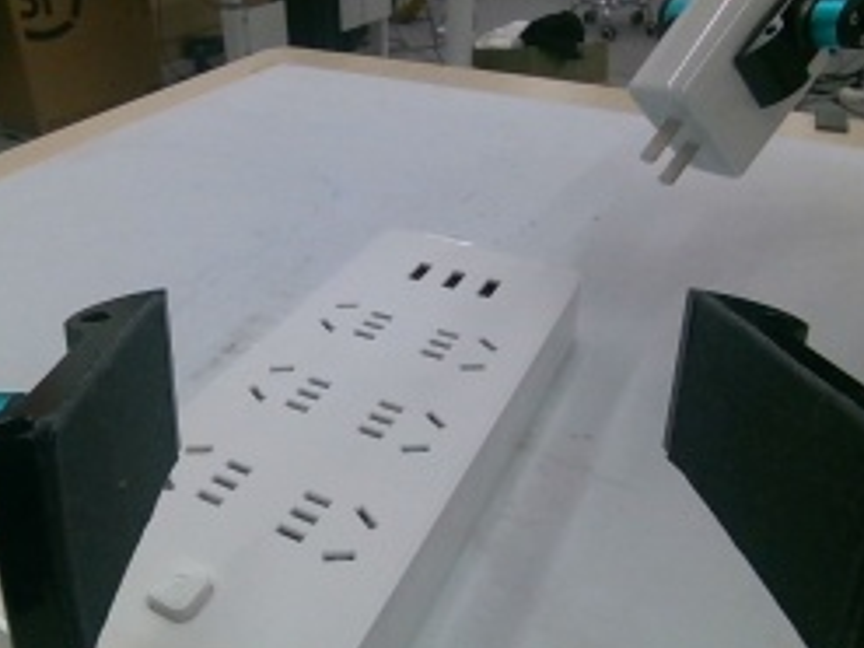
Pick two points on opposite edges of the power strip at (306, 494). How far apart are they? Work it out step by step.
Actual size ≈ 9.5 cm
Edge pixels: (207, 387), (423, 621)
Size in pixels = sqrt((423 - 207)^2 + (621 - 387)^2) = 318 px
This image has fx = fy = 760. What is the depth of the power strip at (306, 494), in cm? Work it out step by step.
Depth = focal length * actual size / size in pixels = 760 * 9.5 / 318 = 22.7 cm
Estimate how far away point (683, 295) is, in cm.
32.9
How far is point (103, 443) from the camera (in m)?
0.083
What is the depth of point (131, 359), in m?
0.091
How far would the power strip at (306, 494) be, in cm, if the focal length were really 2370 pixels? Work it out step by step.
Depth = focal length * actual size / size in pixels = 2370 * 9.5 / 318 = 70.8 cm
